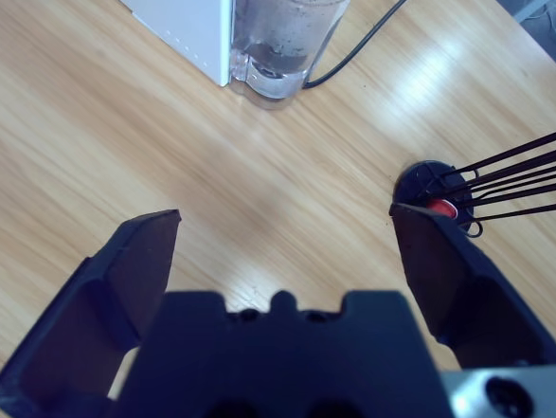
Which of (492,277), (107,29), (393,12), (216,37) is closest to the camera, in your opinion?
(492,277)

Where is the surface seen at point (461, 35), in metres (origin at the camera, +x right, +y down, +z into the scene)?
(0.266, -0.251, 0.412)

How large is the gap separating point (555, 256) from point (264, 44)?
1.555 ft

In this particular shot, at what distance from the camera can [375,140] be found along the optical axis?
354mm

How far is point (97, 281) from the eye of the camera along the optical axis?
0.068 meters

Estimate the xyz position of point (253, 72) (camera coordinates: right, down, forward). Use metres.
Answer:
(-0.024, -0.132, 0.282)

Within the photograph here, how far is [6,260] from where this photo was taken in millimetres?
253

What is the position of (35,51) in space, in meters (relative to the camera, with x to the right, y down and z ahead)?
(-0.247, -0.160, 0.291)

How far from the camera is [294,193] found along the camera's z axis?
321 millimetres

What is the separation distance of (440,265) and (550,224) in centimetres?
45.6

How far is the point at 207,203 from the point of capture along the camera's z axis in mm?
300

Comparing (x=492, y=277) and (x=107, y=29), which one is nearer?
(x=492, y=277)

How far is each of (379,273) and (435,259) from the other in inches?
9.98

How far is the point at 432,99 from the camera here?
15.05 inches

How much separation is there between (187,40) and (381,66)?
240 mm

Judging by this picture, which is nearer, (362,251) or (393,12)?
(362,251)

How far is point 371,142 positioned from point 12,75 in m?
0.391

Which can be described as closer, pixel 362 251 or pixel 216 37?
pixel 216 37

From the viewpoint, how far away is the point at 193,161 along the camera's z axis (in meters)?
0.304

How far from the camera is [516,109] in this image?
411 mm

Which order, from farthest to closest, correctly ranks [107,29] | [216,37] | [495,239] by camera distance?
[495,239] > [107,29] > [216,37]

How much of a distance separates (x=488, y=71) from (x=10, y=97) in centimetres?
59.1

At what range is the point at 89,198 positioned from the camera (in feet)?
0.909
